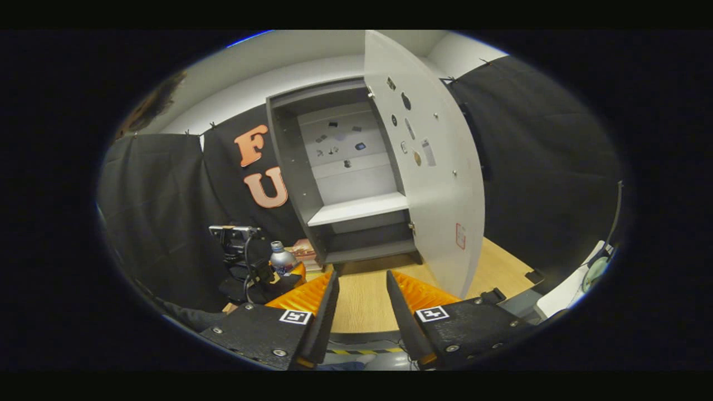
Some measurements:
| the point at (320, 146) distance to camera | 85.9 cm |
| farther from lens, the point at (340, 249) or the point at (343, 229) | the point at (343, 229) |
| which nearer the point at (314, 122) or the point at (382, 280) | the point at (382, 280) |
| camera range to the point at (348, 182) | 95.0 cm |
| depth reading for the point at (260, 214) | 109.2 cm |
